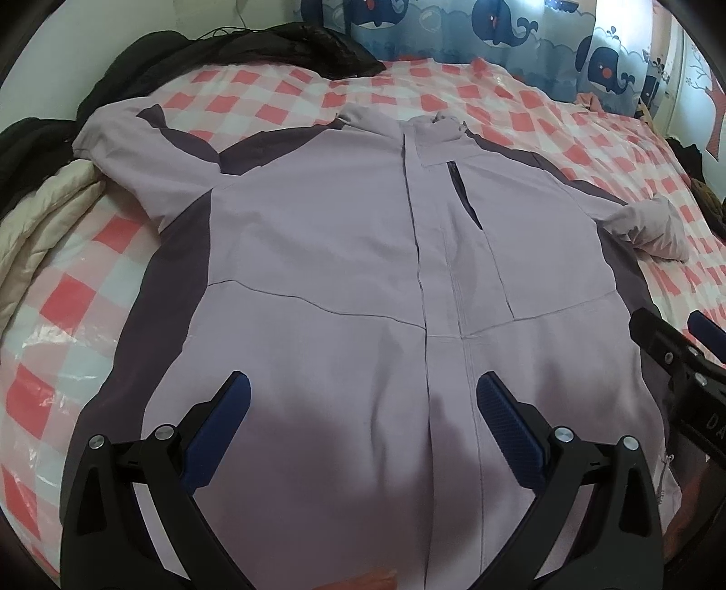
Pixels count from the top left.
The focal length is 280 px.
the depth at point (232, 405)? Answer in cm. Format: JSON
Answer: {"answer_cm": 9.7}
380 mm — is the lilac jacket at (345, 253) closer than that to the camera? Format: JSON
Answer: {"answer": true}
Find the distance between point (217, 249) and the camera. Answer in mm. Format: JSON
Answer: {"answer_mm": 225}
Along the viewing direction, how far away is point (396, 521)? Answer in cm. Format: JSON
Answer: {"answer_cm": 11.5}
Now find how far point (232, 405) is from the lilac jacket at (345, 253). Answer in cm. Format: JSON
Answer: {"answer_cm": 15.6}
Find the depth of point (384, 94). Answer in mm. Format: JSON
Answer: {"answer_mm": 515}
